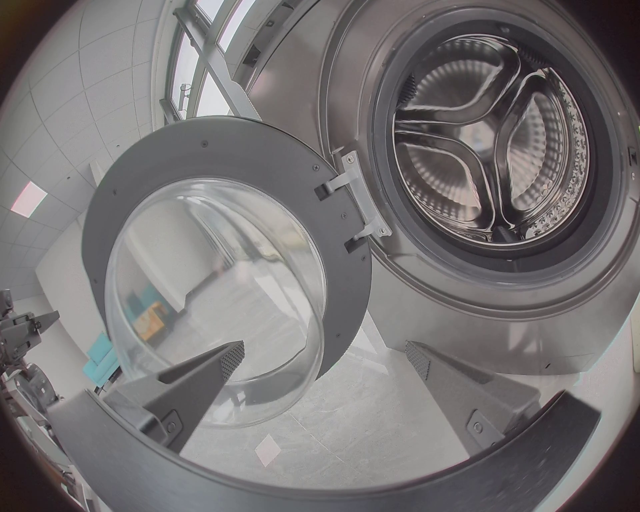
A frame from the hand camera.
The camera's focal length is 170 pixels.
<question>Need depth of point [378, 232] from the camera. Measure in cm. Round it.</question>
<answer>25</answer>
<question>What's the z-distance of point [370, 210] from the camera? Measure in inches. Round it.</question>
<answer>9</answer>
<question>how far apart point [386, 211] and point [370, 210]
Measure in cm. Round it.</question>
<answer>2</answer>
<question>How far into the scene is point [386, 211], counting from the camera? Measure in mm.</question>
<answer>223</answer>
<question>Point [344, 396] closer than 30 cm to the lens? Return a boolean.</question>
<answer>False</answer>
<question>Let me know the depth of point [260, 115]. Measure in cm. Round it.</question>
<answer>23</answer>
